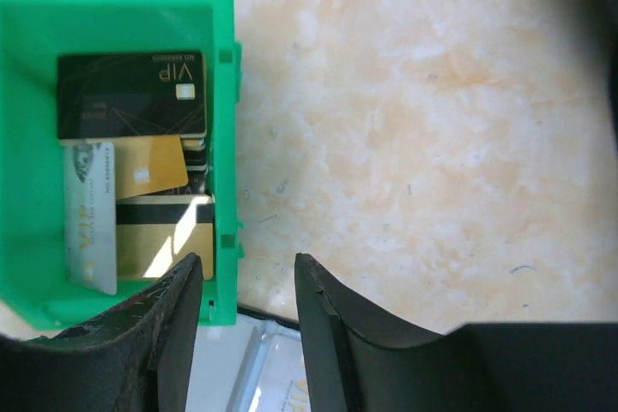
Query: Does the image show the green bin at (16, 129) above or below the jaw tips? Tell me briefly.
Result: In the image, the green bin at (16, 129) is above the jaw tips.
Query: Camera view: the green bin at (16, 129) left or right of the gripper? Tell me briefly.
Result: In this image, the green bin at (16, 129) sits on the gripper's left.
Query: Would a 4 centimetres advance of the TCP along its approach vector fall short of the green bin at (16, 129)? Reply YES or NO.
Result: YES
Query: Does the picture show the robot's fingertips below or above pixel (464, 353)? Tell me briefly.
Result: The robot's fingertips appear above pixel (464, 353) in the picture.
